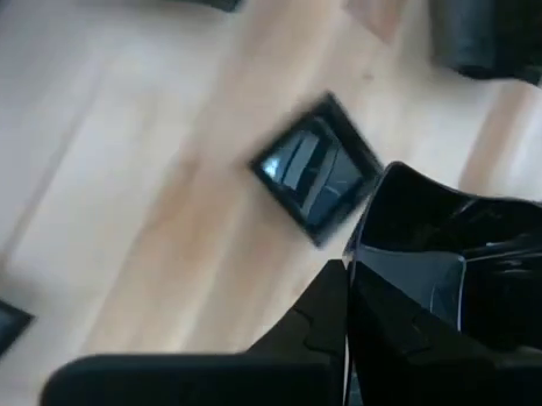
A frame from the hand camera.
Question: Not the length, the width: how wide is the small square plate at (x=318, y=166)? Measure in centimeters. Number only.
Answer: 6.0

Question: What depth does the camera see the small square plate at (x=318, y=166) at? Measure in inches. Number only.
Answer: 8.5

